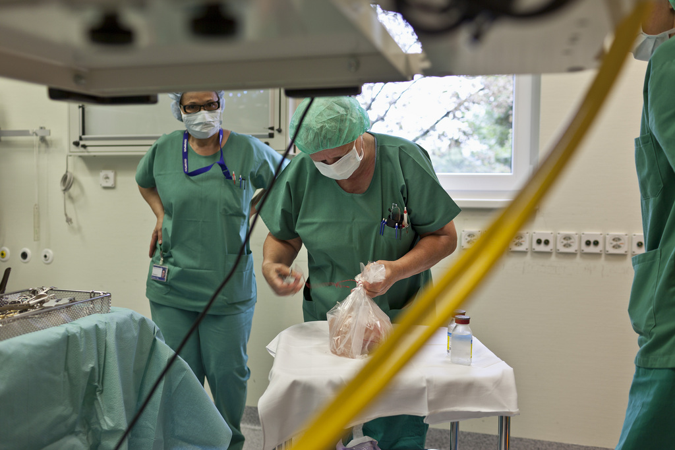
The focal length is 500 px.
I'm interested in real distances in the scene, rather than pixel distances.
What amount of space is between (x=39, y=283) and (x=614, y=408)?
3501 millimetres

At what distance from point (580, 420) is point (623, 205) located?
43.7 inches

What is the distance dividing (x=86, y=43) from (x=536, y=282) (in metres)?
2.41

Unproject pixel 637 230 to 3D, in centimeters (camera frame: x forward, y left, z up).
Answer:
(243, -147, -3)

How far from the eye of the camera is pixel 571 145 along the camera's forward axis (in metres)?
0.42

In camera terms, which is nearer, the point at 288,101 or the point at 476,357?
the point at 476,357

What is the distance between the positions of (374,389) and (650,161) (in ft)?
3.61

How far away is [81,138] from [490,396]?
2.82 meters

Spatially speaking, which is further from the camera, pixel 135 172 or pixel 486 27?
pixel 135 172

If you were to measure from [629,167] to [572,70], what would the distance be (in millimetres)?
2131

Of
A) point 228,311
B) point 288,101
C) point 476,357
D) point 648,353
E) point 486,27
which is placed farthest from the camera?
point 288,101

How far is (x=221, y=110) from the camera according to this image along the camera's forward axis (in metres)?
2.38

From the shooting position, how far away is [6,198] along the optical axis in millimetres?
3373

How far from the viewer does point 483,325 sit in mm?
2613

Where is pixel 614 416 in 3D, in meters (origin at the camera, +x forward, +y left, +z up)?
(2.49, -1.39, -0.96)

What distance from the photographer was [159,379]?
0.89m

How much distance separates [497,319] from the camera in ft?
8.52

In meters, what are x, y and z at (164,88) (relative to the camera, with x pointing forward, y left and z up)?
(0.68, 0.24, 0.19)

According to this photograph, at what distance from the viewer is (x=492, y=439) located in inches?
104

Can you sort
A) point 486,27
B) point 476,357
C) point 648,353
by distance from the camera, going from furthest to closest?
1. point 476,357
2. point 648,353
3. point 486,27

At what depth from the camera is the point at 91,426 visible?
5.03ft

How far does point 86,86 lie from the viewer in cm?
70

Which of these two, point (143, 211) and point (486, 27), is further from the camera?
point (143, 211)
